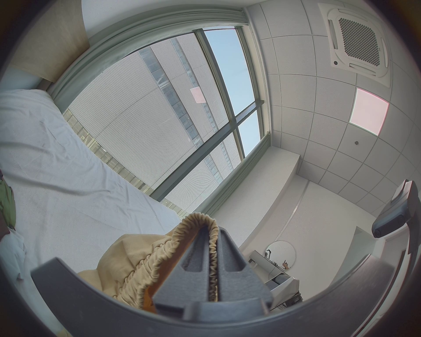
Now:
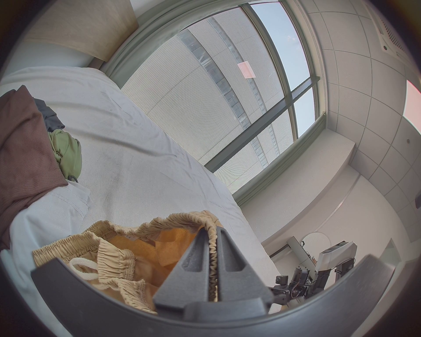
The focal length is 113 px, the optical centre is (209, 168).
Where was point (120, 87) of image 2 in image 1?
[63, 111]
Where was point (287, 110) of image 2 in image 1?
[232, 133]
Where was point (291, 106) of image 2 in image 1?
[235, 129]
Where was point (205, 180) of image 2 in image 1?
[146, 213]
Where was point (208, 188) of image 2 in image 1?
[148, 222]
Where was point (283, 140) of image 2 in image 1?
[230, 162]
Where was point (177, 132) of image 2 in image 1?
[118, 160]
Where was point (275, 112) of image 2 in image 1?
[219, 136]
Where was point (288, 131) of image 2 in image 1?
[235, 152]
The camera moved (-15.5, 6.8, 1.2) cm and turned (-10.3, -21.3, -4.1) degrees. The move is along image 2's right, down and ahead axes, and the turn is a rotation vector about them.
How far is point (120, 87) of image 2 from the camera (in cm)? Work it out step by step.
Match in image 1: (63, 111)
Lens distortion: too large to triangulate
Depth ~ 65.8 cm
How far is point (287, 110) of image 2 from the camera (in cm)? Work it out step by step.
Match in image 1: (232, 133)
Lens distortion: too large to triangulate
Depth ~ 142.2 cm
